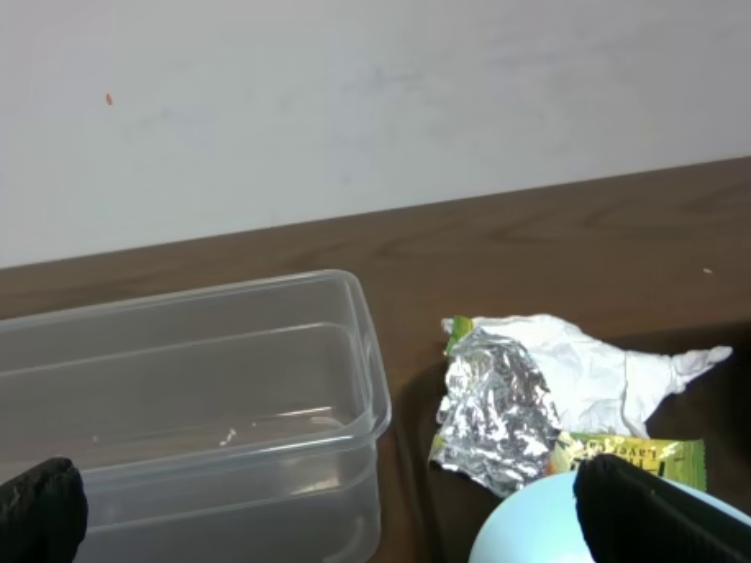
Is the white tissue located on the left relative to the gripper in this image?
Options: Yes | No
No

Would a 10 cm advance of the TCP along its approach vector fall short of the white tissue?
Options: No | Yes
Yes

